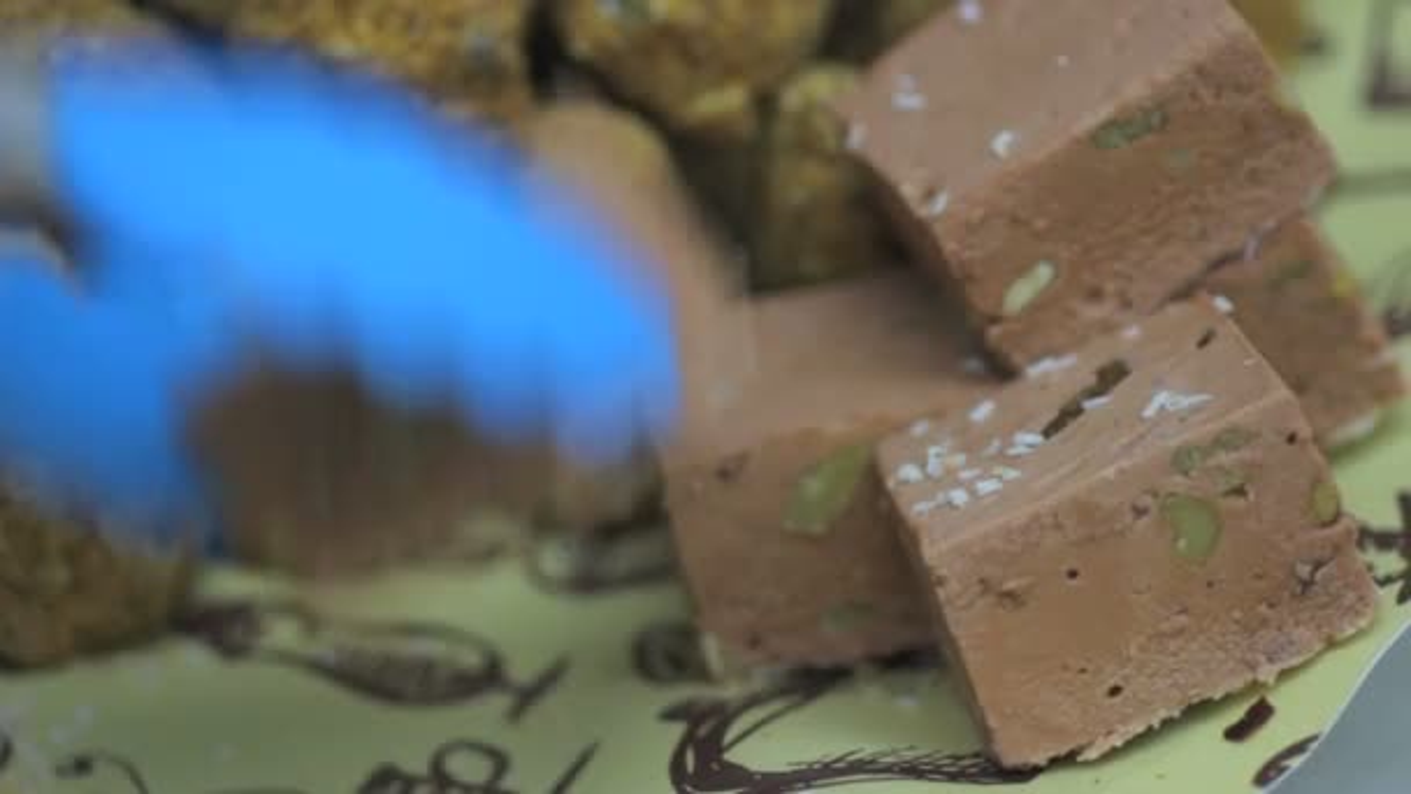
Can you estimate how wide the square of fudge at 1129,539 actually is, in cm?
3.6 cm, roughly.

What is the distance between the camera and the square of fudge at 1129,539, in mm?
Maybe 256 mm.

